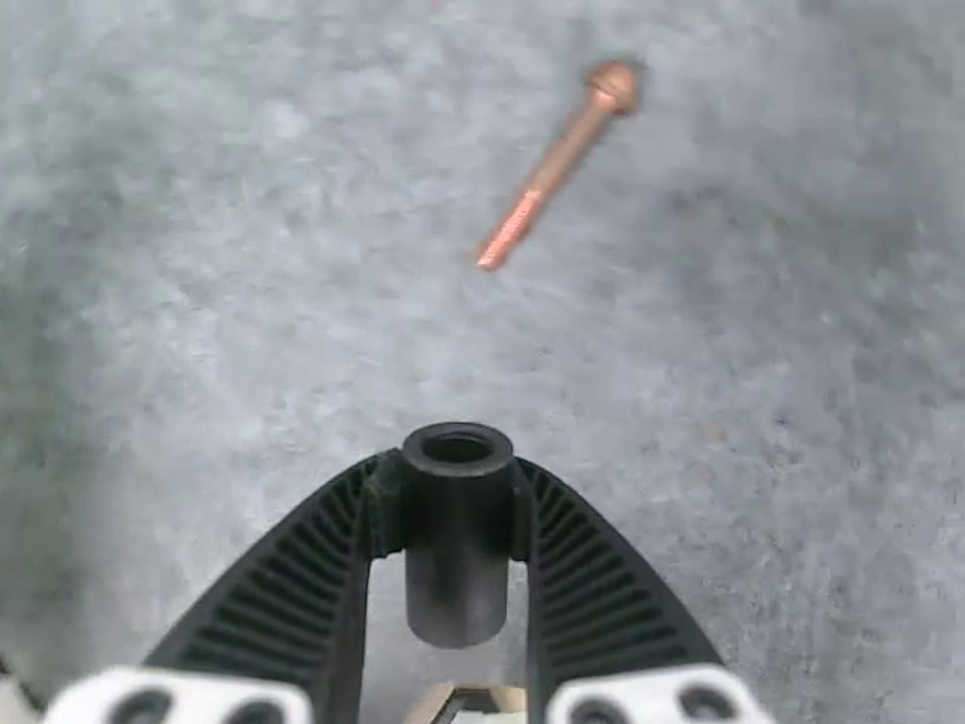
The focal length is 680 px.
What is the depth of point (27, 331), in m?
0.244
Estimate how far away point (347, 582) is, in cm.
9.3
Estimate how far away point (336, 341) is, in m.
0.240
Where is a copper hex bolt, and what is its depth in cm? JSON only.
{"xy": [611, 94], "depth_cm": 21.2}
